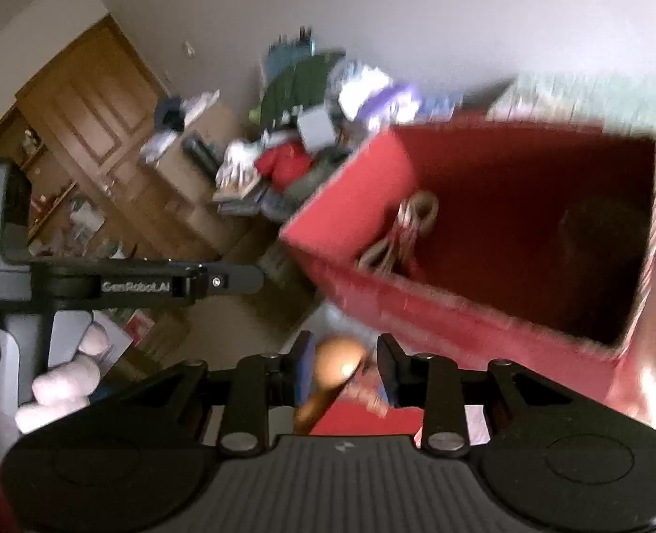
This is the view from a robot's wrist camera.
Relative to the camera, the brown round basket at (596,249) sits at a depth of 23.6 centimeters.
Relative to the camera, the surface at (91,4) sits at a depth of 145.3 centimeters.
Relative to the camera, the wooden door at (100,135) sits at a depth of 189.2 centimeters.
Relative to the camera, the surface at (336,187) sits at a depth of 34.2 centimeters.
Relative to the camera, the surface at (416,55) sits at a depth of 71.1 centimeters.
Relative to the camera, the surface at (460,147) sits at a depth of 31.9 centimeters.
